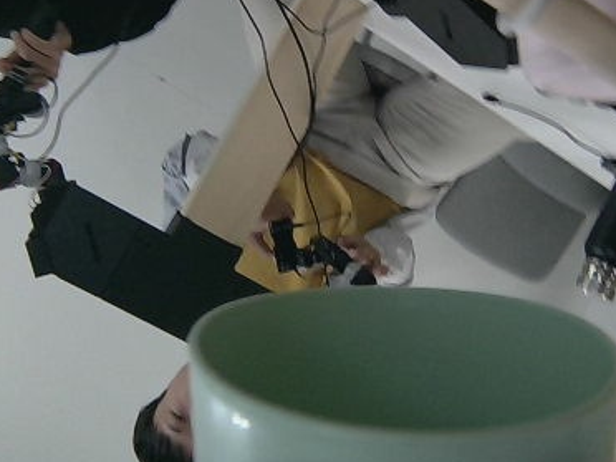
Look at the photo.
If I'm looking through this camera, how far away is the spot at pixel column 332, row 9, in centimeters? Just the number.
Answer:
103.8
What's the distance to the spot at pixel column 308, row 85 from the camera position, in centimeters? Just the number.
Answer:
106.6
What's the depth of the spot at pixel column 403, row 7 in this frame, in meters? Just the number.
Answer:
0.657
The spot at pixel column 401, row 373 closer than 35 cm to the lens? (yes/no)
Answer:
yes
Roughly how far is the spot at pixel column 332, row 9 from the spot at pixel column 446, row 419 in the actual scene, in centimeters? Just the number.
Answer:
93.3
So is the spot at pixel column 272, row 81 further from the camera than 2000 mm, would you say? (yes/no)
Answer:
no
